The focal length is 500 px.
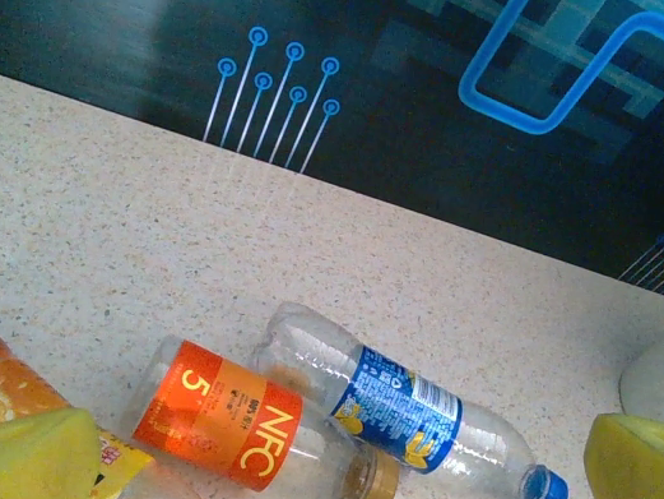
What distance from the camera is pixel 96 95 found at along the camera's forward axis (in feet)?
1.591

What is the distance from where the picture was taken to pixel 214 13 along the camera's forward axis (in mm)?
446

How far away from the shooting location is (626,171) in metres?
0.596

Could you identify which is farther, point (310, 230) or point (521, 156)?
point (521, 156)

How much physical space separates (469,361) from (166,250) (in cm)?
28.4

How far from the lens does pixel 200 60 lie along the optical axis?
1.548 feet

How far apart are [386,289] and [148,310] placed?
0.224m

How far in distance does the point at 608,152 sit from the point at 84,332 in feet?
1.878

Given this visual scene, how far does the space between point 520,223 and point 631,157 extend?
0.146 meters

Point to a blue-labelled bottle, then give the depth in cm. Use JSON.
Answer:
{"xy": [403, 410], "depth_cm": 31.0}

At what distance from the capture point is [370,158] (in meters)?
0.557

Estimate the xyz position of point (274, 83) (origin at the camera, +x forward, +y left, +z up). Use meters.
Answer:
(0.492, 0.057, 0.164)

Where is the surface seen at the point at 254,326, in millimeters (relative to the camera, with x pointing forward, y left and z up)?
(379, 59, -58)

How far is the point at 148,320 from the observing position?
1.122 ft

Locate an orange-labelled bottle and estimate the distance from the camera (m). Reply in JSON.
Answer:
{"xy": [224, 424], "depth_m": 0.253}

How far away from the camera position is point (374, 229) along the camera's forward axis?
54.4cm

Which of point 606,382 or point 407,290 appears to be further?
point 606,382

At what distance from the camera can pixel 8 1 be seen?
0.427 metres

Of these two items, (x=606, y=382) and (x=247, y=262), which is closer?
(x=247, y=262)
